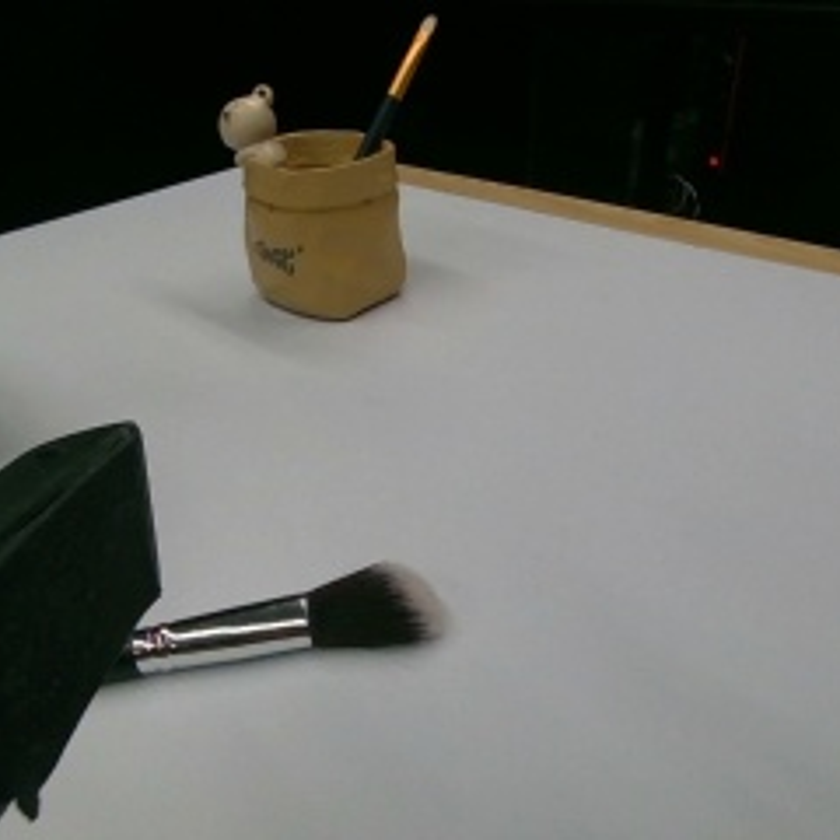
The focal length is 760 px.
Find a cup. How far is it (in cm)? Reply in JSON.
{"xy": [323, 236], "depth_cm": 36.1}
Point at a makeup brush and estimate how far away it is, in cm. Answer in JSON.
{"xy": [369, 610], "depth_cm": 20.4}
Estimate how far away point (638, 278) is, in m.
0.413
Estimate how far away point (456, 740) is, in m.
0.183
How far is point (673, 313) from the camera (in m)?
0.373
